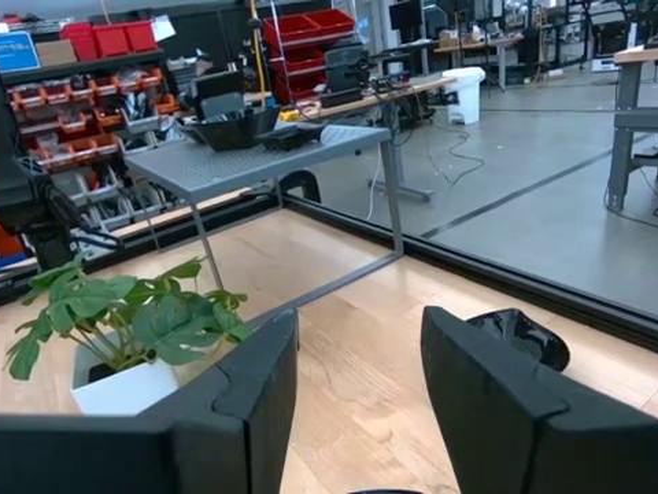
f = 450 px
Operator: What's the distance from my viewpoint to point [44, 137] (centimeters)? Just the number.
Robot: 192.0
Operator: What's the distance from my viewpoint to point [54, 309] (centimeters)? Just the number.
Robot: 27.5
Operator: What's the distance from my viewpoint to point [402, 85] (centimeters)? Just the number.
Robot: 282.4
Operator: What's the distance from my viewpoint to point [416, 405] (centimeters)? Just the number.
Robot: 32.3
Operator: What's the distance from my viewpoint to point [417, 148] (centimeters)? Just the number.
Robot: 433.3
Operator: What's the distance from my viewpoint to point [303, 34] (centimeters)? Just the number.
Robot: 466.7
